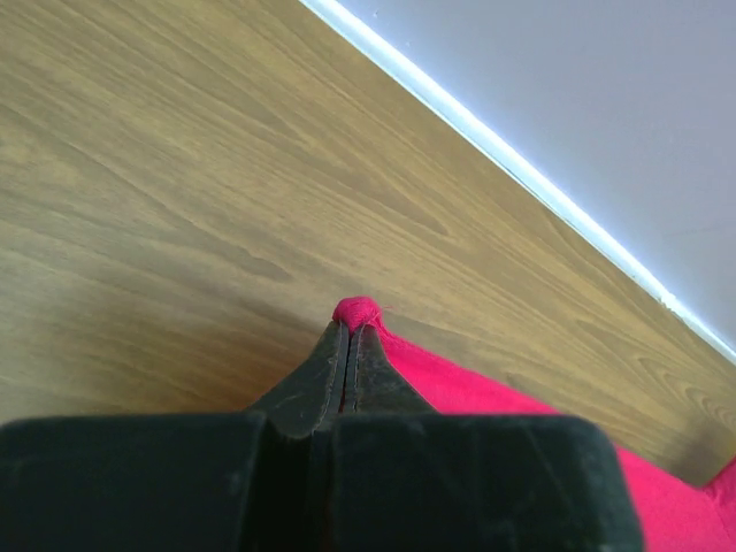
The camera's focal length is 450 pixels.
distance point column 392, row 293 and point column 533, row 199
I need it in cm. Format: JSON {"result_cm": 15.5}
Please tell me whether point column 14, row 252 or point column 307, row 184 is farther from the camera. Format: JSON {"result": "point column 307, row 184"}
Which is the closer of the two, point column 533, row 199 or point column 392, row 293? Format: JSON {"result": "point column 392, row 293"}
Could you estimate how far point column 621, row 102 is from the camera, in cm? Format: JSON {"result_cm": 27.9}
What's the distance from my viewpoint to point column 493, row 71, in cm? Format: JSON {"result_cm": 29.1}
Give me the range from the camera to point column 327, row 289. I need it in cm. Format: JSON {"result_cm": 25.1}
